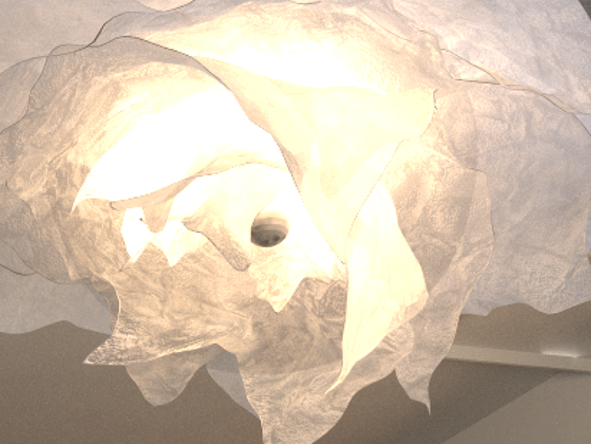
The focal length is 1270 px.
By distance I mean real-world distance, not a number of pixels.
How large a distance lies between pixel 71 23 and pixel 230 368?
0.79 meters

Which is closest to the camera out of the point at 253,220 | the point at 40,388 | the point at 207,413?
the point at 253,220

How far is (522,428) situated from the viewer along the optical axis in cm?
520

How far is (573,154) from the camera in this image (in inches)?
60.8

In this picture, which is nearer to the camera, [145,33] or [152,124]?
[145,33]

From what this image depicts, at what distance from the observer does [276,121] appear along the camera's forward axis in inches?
47.4

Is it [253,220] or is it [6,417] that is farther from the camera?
[6,417]

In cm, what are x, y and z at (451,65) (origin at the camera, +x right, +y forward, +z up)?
(17, 141, 17)

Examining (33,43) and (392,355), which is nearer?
(33,43)

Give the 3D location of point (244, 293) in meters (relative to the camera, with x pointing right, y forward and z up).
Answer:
(-0.07, 1.63, -0.09)

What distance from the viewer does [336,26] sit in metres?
1.32

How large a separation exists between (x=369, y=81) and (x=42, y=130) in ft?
1.15

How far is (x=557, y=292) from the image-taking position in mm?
1583

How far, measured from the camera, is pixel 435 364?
159 centimetres

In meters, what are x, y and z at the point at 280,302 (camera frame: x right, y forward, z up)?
(-0.02, 1.54, -0.10)

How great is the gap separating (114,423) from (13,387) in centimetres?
58

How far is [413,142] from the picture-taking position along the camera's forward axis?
1.50m

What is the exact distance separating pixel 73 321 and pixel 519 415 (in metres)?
3.68

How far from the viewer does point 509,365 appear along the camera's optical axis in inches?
193

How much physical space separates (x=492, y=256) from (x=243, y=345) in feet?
1.12

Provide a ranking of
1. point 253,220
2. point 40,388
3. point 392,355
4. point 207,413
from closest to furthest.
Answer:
point 253,220, point 392,355, point 40,388, point 207,413

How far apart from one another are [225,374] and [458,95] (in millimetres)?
603

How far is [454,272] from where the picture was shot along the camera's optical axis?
5.28 feet
